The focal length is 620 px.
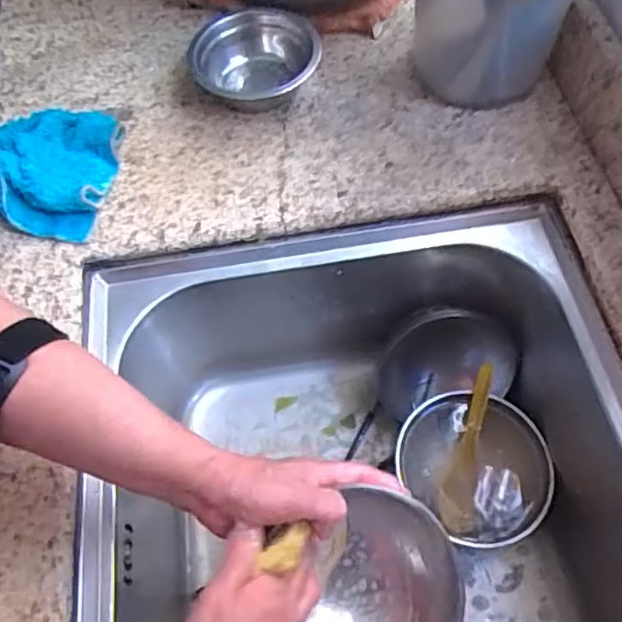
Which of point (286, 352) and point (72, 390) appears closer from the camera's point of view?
point (72, 390)

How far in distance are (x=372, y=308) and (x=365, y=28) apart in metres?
0.312

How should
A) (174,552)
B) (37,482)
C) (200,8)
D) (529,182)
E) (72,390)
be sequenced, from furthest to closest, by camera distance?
(200,8), (174,552), (529,182), (37,482), (72,390)

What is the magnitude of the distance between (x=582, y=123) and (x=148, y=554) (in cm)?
59.1

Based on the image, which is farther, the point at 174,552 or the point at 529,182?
the point at 174,552

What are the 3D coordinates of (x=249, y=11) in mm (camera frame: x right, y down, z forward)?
(-65, -313, 628)

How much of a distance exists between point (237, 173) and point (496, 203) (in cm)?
24.4

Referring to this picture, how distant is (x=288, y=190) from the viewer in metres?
0.572

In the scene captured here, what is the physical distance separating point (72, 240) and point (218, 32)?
26.6cm

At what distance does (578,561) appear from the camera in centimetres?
61.0

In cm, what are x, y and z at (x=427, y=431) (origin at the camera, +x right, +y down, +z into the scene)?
(11.7, 11.9, 63.4)

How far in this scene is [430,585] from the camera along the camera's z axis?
44.8 cm

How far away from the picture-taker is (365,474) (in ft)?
1.468

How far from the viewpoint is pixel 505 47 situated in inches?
21.31

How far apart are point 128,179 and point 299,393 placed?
302 mm

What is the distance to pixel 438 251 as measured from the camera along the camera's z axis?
568 mm

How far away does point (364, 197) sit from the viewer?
56.2 cm

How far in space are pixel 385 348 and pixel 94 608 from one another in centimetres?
37.7

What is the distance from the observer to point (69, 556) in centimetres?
44.0

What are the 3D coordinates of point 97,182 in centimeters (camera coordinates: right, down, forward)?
(-19.8, -11.9, 56.2)

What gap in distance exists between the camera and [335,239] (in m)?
0.565

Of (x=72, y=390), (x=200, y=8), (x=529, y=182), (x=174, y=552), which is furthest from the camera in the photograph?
(x=200, y=8)
